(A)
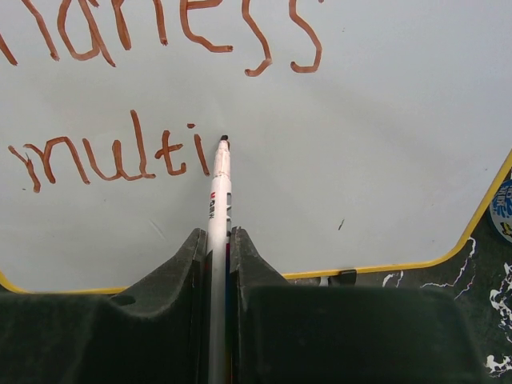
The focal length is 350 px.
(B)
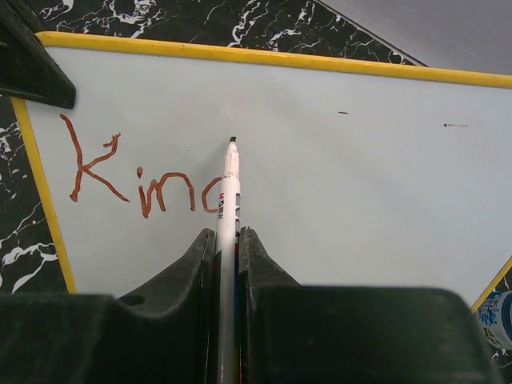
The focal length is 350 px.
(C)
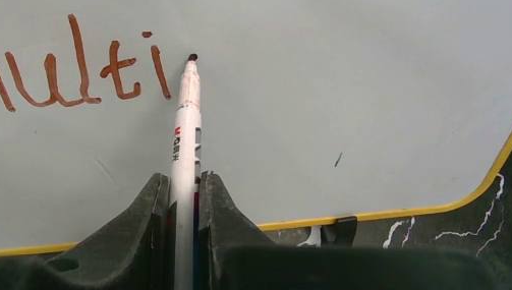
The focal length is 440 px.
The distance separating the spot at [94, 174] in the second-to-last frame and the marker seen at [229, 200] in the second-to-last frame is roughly 10.1 cm.
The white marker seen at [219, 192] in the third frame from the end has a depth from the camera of 15.6 cm.
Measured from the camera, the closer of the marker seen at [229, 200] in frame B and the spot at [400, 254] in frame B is the marker seen at [229, 200] in frame B.
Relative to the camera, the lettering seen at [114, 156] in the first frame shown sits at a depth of 18.8 cm.
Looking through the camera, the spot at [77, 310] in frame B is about 3.2 cm away.
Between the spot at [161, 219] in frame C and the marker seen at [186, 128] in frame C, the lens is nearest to the spot at [161, 219] in frame C.
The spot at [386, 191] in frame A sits 23.0 cm from the camera.
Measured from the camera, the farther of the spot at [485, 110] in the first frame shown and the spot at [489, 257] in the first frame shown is the spot at [489, 257] in the first frame shown.
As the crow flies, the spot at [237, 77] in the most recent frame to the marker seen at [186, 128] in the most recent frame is 5.3 cm.
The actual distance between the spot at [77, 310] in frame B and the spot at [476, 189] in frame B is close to 26.4 cm.
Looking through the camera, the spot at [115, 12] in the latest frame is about 16.6 cm away.
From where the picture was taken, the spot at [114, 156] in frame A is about 18.8 cm away.
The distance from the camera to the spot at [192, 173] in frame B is 21.0 cm.
